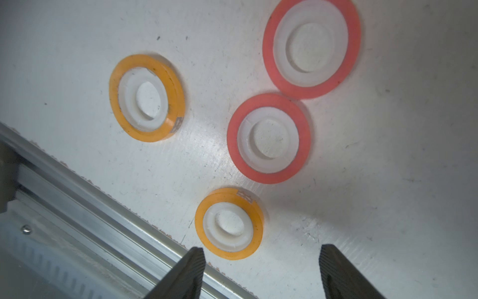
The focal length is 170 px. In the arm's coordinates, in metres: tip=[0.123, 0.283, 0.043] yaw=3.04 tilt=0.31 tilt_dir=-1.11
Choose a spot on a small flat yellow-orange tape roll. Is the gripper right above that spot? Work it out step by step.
Small flat yellow-orange tape roll: at (228, 224)
Going straight down, the gripper lands at: (262, 221)
Gap right in the picture ≈ -0.026 m
Gap up in the picture ≈ -0.008 m
Picture right, in the arm's axes = (cos(yaw), sin(yaw)) = (cos(3.04), sin(3.04)) = (-0.995, 0.101)
Picture up, in the arm's axes = (-sin(yaw), cos(yaw)) = (-0.101, -0.995)
Move = gap right × picture right + gap up × picture up = -0.026 × (-0.995, 0.101) + (-0.008) × (-0.101, -0.995) = (0.027, 0.005) m
New position = tip + move = (0.123, 0.283) + (0.027, 0.005) = (0.150, 0.288) m
Distance to move = √(0.027² + 0.005²) = 0.027 m
Lined up (within 0.02 m)? 0.027 ≥ 0.02, so no
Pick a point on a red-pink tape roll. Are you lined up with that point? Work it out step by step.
Red-pink tape roll: at (268, 138)
Going straight down, the gripper lands at: (262, 221)
Gap right in the picture ≈ 0.003 m
Gap up in the picture ≈ 0.057 m
Picture right, in the arm's axes = (cos(yaw), sin(yaw)) = (cos(3.04), sin(3.04)) = (-0.995, 0.101)
Picture up, in the arm's axes = (-sin(yaw), cos(yaw)) = (-0.101, -0.995)
Move = gap right × picture right + gap up × picture up = 0.003 × (-0.995, 0.101) + 0.057 × (-0.101, -0.995) = (-0.009, -0.056) m
New position = tip + move = (0.123, 0.283) + (-0.009, -0.056) = (0.114, 0.227) m
Distance to move = √((-0.009)² + (-0.056)²) = 0.057 m
Lined up (within 0.02 m)? 0.057 ≥ 0.02, so no
